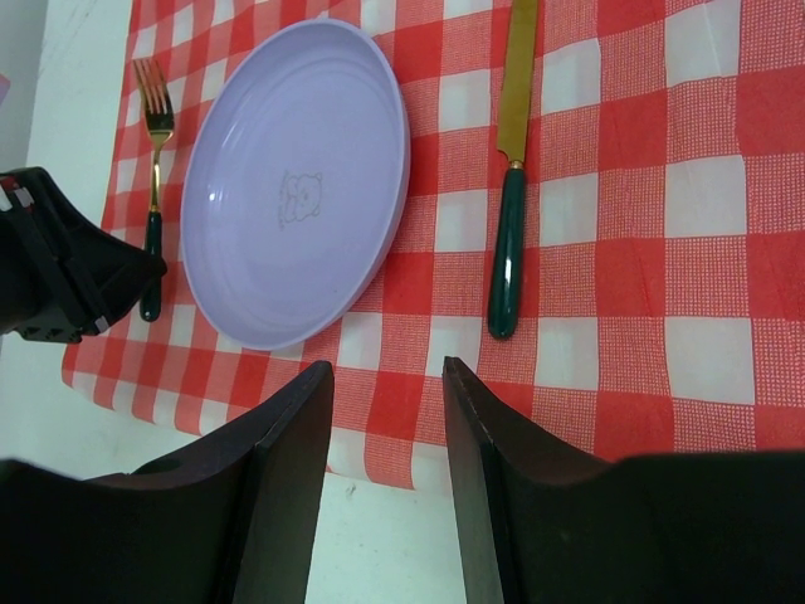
After rotating this photo by 360 degrees, is the knife located at x=516, y=95 to the right or left of the gold fork located at x=157, y=110? Return JSON.
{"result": "right"}
Reading the objects left to right like words in a sentence, does the gold fork located at x=157, y=110 come before or after the knife located at x=516, y=95? Return JSON.
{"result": "before"}
